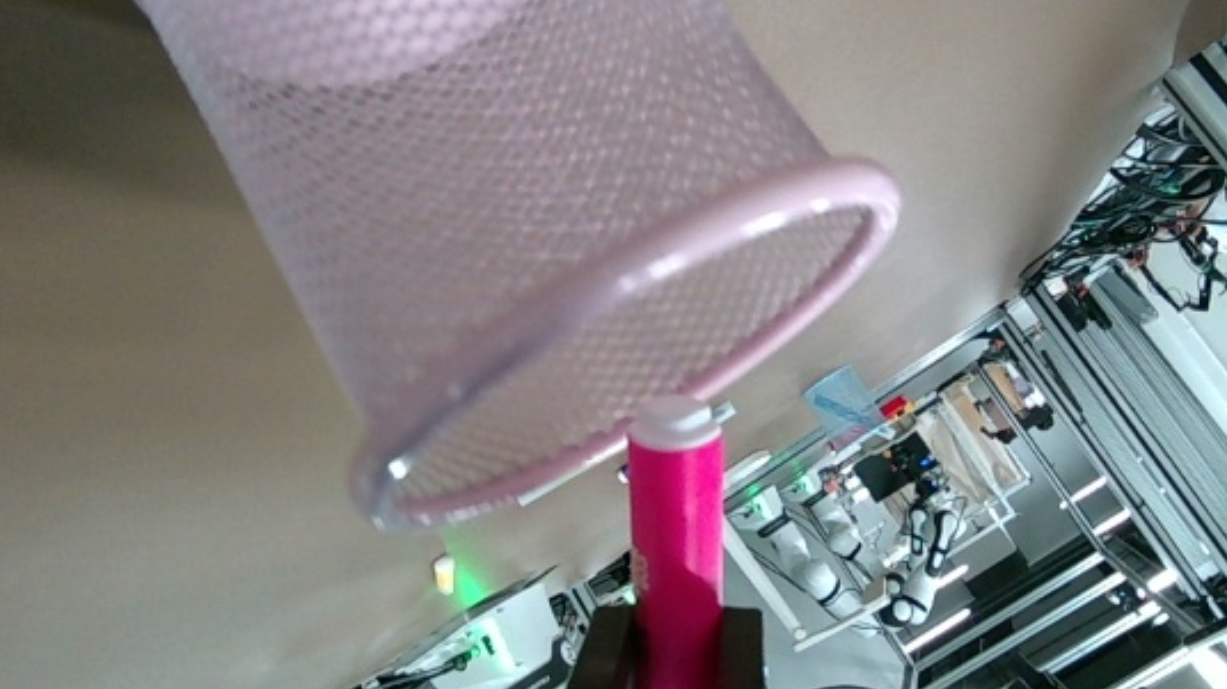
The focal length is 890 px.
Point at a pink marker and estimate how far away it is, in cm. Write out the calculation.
Position in the image: (674, 440)
Endpoints: (642, 629), (717, 629)
Apparent size = 717 − 642 = 75 px
Actual size ≈ 1.2 cm
Depth = focal length × actual size / apparent size = 890 × 1.2 / 75 = 14.2 cm
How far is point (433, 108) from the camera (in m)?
0.109
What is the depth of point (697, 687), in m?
0.145
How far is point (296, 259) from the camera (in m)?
0.117
